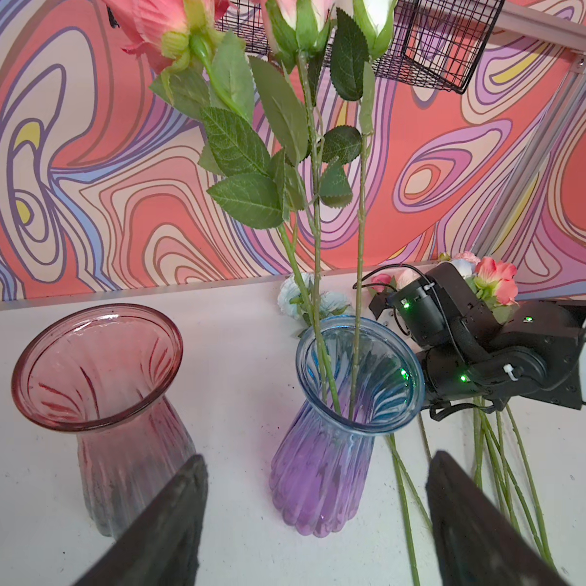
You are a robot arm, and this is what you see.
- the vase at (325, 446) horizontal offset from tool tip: 1 centimeter to the right
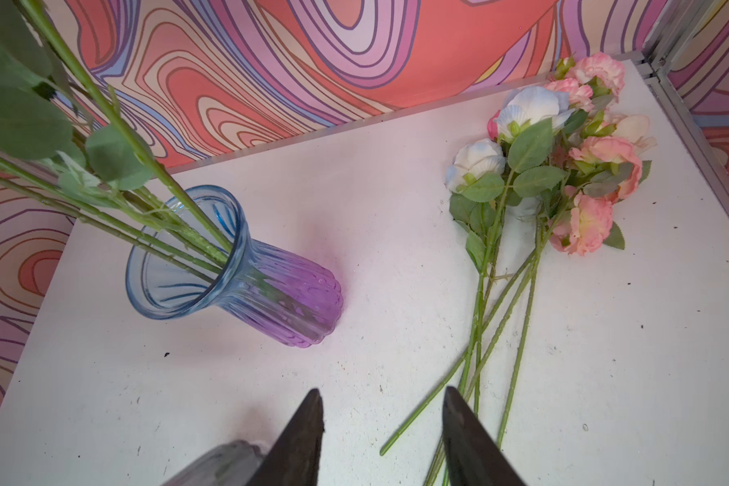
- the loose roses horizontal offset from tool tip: 19 centimeters to the right
